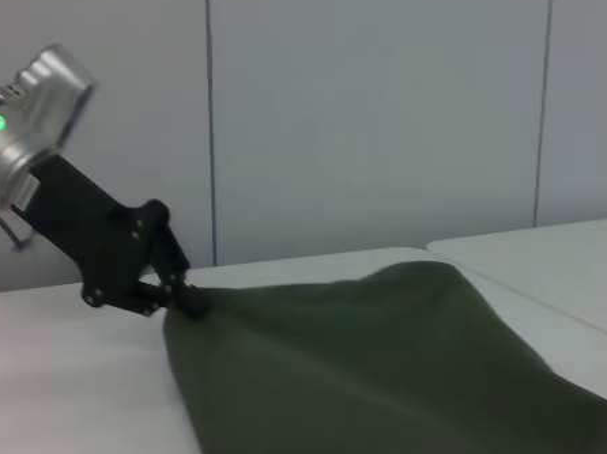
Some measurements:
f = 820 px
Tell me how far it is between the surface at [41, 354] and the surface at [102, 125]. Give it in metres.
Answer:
0.282
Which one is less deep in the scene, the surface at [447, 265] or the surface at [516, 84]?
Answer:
surface at [447, 265]
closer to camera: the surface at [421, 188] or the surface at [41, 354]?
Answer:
surface at [41, 354]
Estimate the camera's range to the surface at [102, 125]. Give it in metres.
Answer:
0.814
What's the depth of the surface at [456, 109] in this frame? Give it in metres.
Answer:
0.941
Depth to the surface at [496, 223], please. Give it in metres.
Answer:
1.001
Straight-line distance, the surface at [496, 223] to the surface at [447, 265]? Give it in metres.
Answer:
0.302
